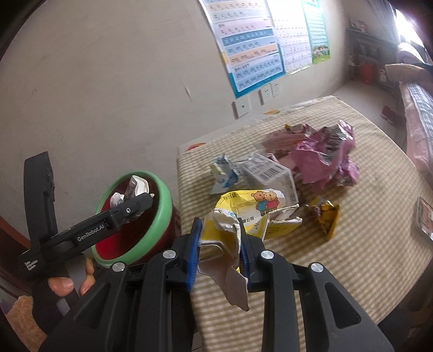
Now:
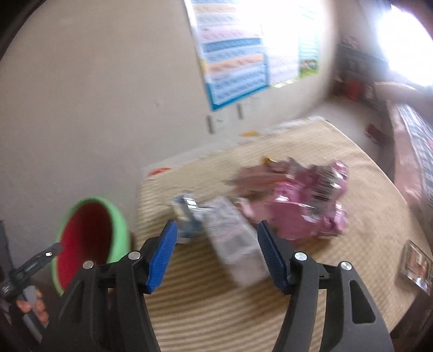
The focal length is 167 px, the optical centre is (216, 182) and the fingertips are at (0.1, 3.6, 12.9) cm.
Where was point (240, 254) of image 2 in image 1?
[274, 177]
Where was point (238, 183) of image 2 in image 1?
[266, 146]
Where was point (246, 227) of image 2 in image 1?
[276, 164]
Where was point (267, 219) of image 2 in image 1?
[292, 168]
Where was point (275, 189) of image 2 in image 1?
[296, 145]
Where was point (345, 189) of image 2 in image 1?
[353, 144]
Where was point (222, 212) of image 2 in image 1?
[256, 159]
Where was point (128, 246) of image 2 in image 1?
[172, 208]
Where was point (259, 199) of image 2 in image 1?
[284, 156]
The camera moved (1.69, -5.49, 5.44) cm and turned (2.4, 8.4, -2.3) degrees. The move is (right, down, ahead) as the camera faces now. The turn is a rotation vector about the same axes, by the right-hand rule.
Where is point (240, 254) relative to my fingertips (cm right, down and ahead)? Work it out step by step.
Same point in image 1: (274, 177)
Lens distortion: too large to triangulate
Depth by eye ≈ 12.9 cm
Right of the camera ≈ 2.0 cm
Down from the camera ≈ 6.0 cm
Offset = (right, down, depth) - fingertips = (2.0, 6.0, 12.9) - (0.1, 3.6, 12.9) = (1.9, 2.4, 0.0) cm
Between the fingers? no
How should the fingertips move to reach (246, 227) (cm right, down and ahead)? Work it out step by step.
Same point in image 1: (276, 164)
Lens distortion: small
Without the rotation = (276, 164) rotated by (-2.4, -8.4, 2.3) degrees = (250, 173)
Parallax in y = 173 - 227 = -54 px
Pixels from centre = 173 - 182 = -9 px
Depth = (focal length × move down - pixels from centre × move ahead) / parallax = (167 × (-5.49) - (-9) × 5.44) / (-54) = (-916.83 - (-48.96)) / (-54) = -867.87 / (-54) = 16.1 cm
Right of the camera ≈ 3.0 cm
Down from the camera ≈ 4.5 cm
Offset = (right, down, depth) - fingertips = (3.0, 4.5, 16.1) - (0.1, 3.6, 12.9) = (2.9, 0.9, 3.2) cm
Between the fingers? no
